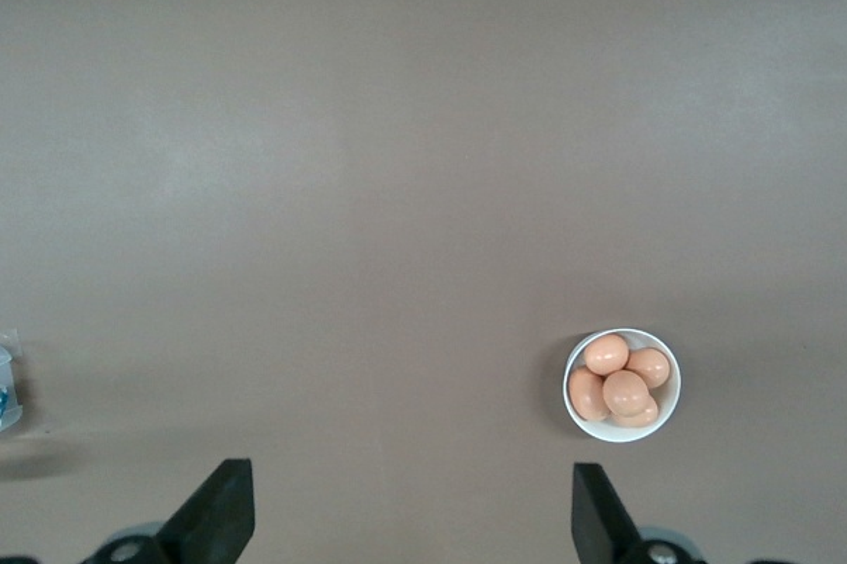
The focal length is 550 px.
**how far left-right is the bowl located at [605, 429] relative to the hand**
Roughly 6.6 inches to the right.

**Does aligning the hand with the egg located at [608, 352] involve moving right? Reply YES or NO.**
YES.

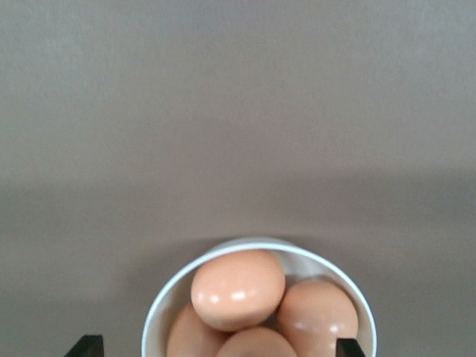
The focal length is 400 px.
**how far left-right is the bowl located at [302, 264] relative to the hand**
Roughly 1.6 inches to the right.

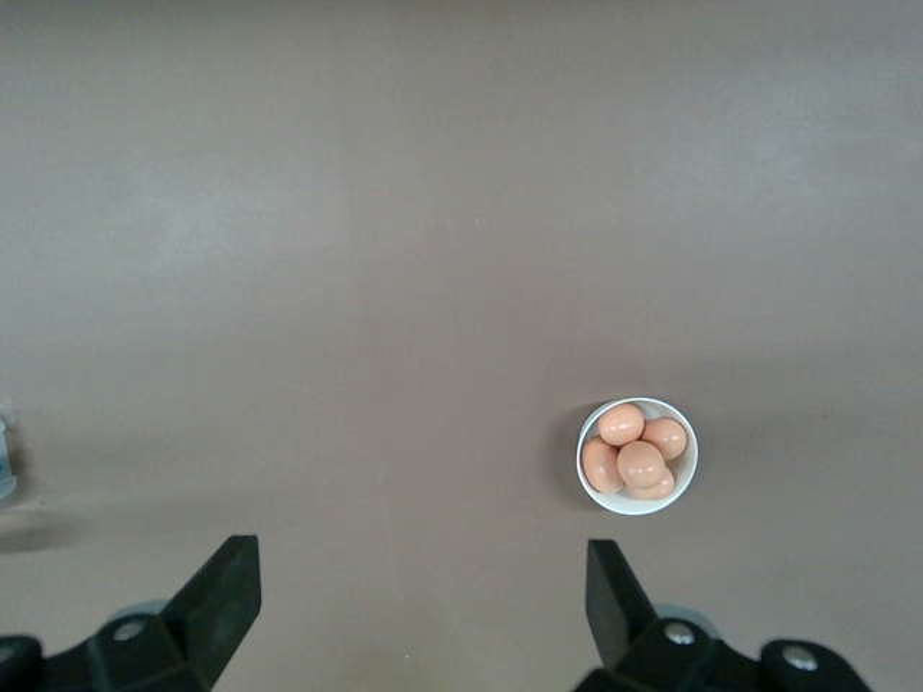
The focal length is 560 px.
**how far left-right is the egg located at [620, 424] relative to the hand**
Roughly 6.4 inches to the right.

